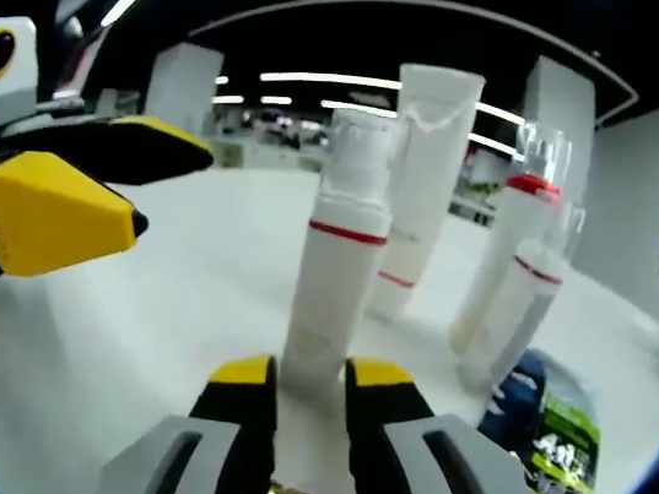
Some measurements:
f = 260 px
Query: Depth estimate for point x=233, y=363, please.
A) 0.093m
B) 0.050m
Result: A
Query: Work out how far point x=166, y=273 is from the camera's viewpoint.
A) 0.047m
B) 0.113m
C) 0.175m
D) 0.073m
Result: C
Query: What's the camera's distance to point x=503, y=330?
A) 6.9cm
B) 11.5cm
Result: B
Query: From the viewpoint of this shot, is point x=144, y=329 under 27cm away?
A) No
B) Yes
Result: B
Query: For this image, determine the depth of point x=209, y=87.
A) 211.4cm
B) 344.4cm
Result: B
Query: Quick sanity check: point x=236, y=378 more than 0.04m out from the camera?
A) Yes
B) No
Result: A
